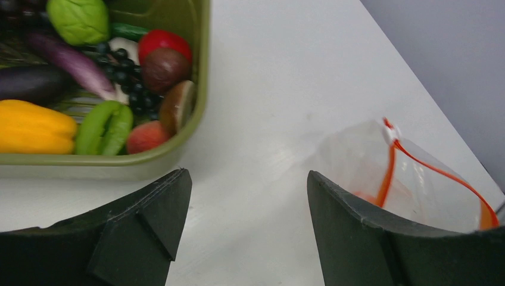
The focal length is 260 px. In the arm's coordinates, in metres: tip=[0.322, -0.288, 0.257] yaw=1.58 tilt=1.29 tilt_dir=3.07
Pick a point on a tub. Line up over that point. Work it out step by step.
Tub: pixel (113, 164)
Going straight down, the gripper lands at: (206, 220)
Offset right in the image ≈ -0.094 m
Offset up in the image ≈ 0.024 m
Image right, in the arm's axes = (cos(yaw), sin(yaw)) = (cos(1.58), sin(1.58)) = (-0.009, 1.000)
Image up, in the arm's axes = (-sin(yaw), cos(yaw)) = (-1.000, -0.009)
Move = offset right × image right + offset up × image up = -0.094 × (-0.009, 1.000) + 0.024 × (-1.000, -0.009) = (-0.023, -0.094) m
Target = tip + move = (0.322, -0.288) + (-0.023, -0.094) = (0.299, -0.382) m
Distance to move = √((-0.023)² + (-0.094)²) = 0.097 m
Lined up already (within 0.02 m)? 0.097 ≥ 0.02, so no
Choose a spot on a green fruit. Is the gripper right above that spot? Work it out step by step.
Green fruit: pixel (77, 18)
Going straight down, the gripper lands at: (206, 220)
Offset right in the image ≈ -0.185 m
Offset up in the image ≈ 0.220 m
Image right, in the arm's axes = (cos(yaw), sin(yaw)) = (cos(1.58), sin(1.58)) = (-0.009, 1.000)
Image up, in the arm's axes = (-sin(yaw), cos(yaw)) = (-1.000, -0.009)
Move = offset right × image right + offset up × image up = -0.185 × (-0.009, 1.000) + 0.220 × (-1.000, -0.009) = (-0.218, -0.187) m
Target = tip + move = (0.322, -0.288) + (-0.218, -0.187) = (0.104, -0.475) m
Distance to move = √((-0.218)² + (-0.187)²) = 0.287 m
Lined up (within 0.02 m)? 0.287 ≥ 0.02, so no
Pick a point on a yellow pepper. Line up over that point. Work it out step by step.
Yellow pepper: pixel (33, 125)
Going straight down, the gripper lands at: (206, 220)
Offset right in the image ≈ -0.201 m
Offset up in the image ≈ 0.081 m
Image right, in the arm's axes = (cos(yaw), sin(yaw)) = (cos(1.58), sin(1.58)) = (-0.009, 1.000)
Image up, in the arm's axes = (-sin(yaw), cos(yaw)) = (-1.000, -0.009)
Move = offset right × image right + offset up × image up = -0.201 × (-0.009, 1.000) + 0.081 × (-1.000, -0.009) = (-0.079, -0.202) m
Target = tip + move = (0.322, -0.288) + (-0.079, -0.202) = (0.243, -0.490) m
Distance to move = √((-0.079)² + (-0.202)²) = 0.217 m
Lined up already (within 0.02 m)? 0.217 ≥ 0.02, so no
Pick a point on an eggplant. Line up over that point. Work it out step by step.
Eggplant: pixel (65, 56)
Going straight down, the gripper lands at: (206, 220)
Offset right in the image ≈ -0.204 m
Offset up in the image ≈ 0.189 m
Image right, in the arm's axes = (cos(yaw), sin(yaw)) = (cos(1.58), sin(1.58)) = (-0.009, 1.000)
Image up, in the arm's axes = (-sin(yaw), cos(yaw)) = (-1.000, -0.009)
Move = offset right × image right + offset up × image up = -0.204 × (-0.009, 1.000) + 0.189 × (-1.000, -0.009) = (-0.187, -0.206) m
Target = tip + move = (0.322, -0.288) + (-0.187, -0.206) = (0.135, -0.494) m
Distance to move = √((-0.187)² + (-0.206)²) = 0.278 m
Lined up already (within 0.02 m)? 0.278 ≥ 0.02, so no
